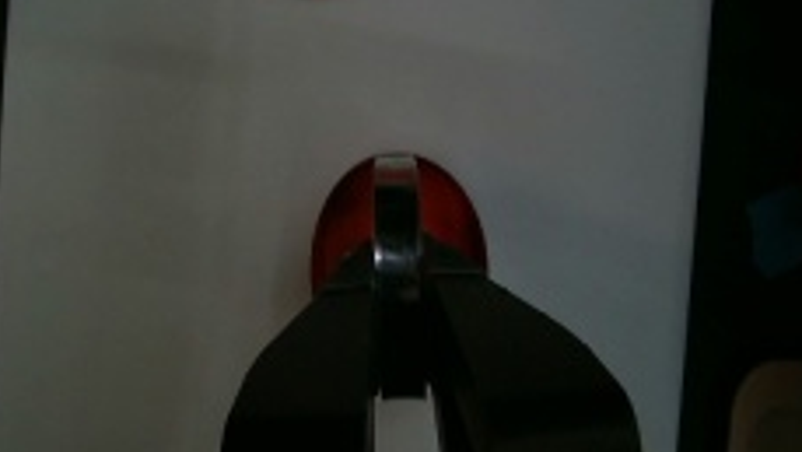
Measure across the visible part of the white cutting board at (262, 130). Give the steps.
Physical span ≈ 23.8 cm
Opposite edges: (3, 114), (695, 158)
Span in the image = √((695 − 3)² + (158 − 114)²) = 693 px
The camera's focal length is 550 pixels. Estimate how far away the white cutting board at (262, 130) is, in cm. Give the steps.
Distance from the camera = focal length × physical span / span in the image = 550 × 23.8 / 693 = 18.9 cm
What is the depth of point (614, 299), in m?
0.190
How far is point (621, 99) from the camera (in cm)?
18.7
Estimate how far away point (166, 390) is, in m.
0.190
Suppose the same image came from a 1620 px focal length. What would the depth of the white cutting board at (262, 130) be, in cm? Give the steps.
Distance from the camera = focal length × physical span / span in the image = 1620 × 23.8 / 693 = 55.6 cm
